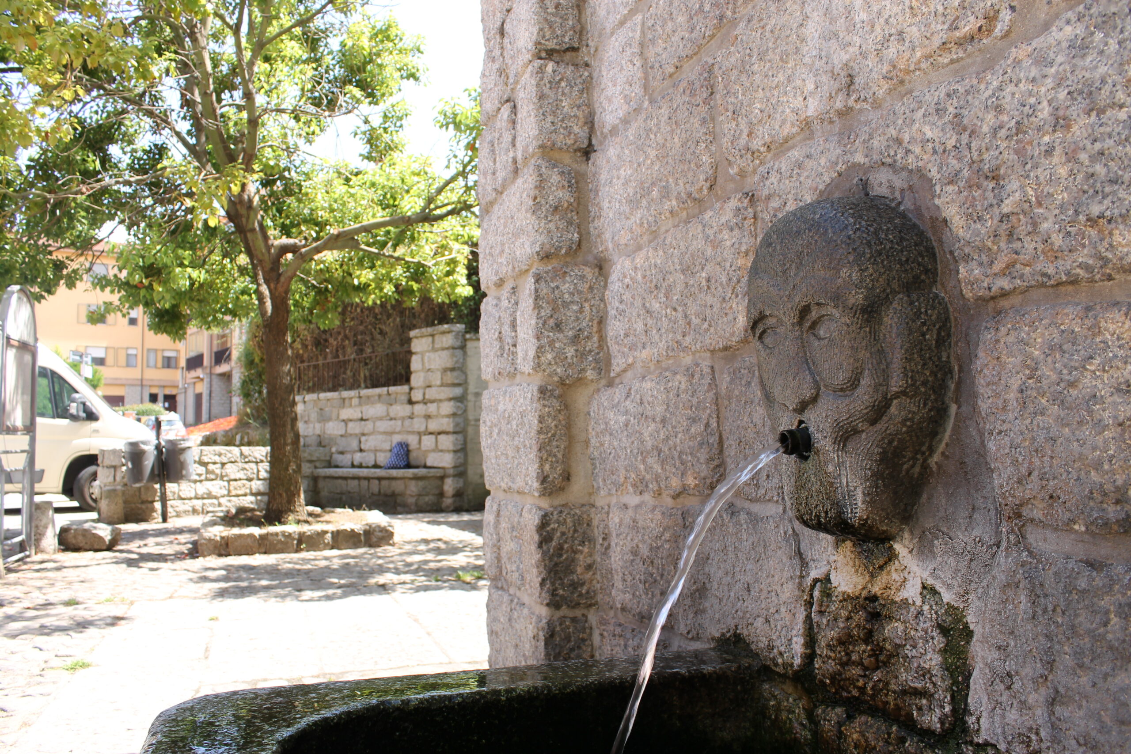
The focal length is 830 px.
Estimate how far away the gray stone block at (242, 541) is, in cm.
778.9
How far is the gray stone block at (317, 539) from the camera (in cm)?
804.7
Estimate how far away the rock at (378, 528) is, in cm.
823.4
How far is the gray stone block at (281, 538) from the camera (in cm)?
792.2
